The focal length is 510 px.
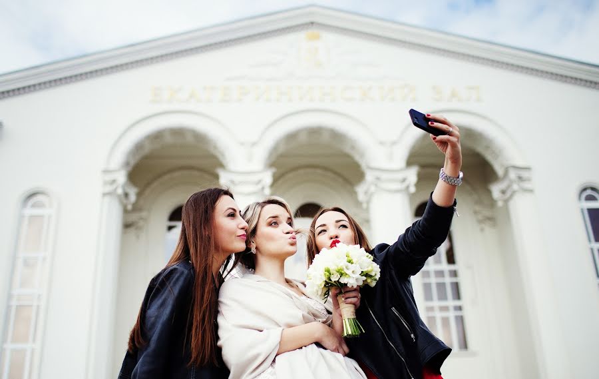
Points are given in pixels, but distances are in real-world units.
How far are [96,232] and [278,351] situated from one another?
7.37 meters

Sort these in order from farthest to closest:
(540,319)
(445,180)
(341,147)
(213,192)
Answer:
(341,147) > (540,319) > (213,192) > (445,180)

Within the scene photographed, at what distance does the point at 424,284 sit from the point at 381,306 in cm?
921

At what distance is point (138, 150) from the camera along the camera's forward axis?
10.5m

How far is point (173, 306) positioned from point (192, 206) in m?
0.77

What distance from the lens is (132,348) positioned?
313 cm

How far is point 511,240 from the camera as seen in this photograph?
1157cm

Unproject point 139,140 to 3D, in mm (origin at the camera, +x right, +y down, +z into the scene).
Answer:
(-3202, -985, 10203)

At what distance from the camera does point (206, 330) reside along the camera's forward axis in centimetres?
301

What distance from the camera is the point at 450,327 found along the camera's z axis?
11.7 m

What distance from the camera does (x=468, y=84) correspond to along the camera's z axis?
36.3 feet

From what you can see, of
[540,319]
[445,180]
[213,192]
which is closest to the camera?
[445,180]

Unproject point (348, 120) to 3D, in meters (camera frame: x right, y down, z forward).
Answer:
(1.02, -1.44, 10.59)

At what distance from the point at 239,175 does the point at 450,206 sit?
7.07m

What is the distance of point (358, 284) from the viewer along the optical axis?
3.01m

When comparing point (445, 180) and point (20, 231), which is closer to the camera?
point (445, 180)

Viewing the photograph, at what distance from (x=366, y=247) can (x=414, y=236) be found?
67 centimetres

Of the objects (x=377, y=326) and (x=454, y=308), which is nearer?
(x=377, y=326)

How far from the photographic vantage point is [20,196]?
31.4 feet

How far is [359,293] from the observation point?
3195mm

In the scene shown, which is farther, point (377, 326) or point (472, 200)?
point (472, 200)

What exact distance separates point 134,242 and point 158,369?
387 inches

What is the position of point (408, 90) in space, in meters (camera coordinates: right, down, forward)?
(2.34, -2.11, 10.92)
